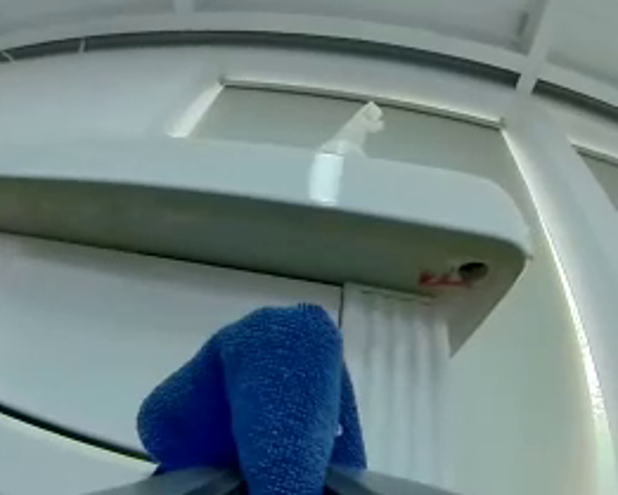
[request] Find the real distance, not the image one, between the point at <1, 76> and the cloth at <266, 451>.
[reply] 282 centimetres
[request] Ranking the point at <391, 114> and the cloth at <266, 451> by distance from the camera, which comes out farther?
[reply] the point at <391, 114>
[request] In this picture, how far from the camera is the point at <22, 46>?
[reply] 189 centimetres
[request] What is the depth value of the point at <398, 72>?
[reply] 191 centimetres
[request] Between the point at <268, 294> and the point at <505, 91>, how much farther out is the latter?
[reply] 174 centimetres
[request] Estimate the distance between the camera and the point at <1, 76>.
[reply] 175 centimetres
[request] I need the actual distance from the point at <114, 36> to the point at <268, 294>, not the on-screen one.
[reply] 252 centimetres
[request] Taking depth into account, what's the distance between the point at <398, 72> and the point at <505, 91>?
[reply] 64 centimetres
